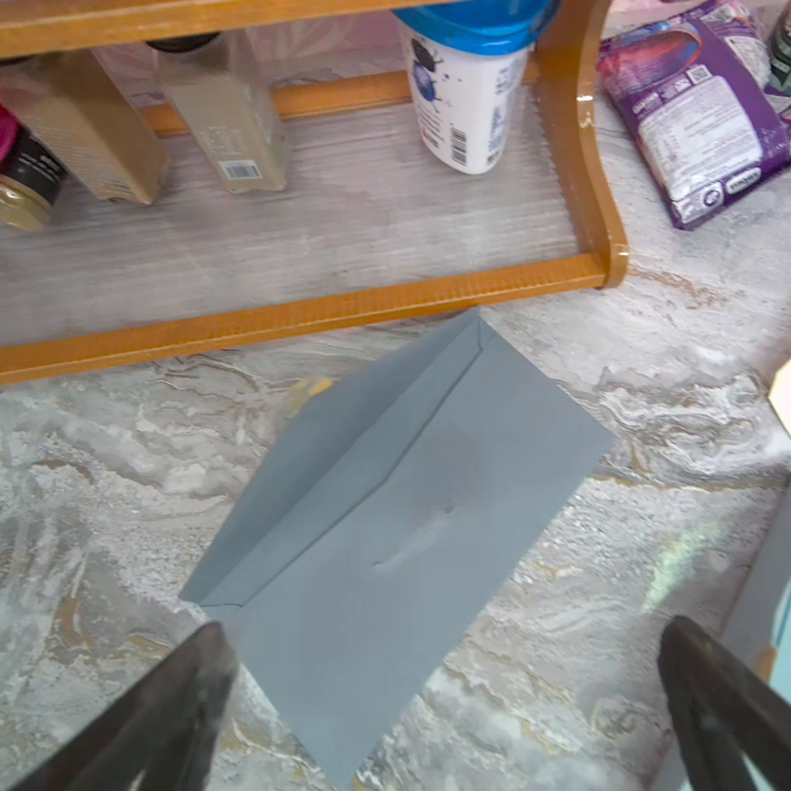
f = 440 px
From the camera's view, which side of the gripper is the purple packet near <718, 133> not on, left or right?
left
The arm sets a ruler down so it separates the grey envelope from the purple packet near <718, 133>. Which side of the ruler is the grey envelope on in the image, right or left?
left
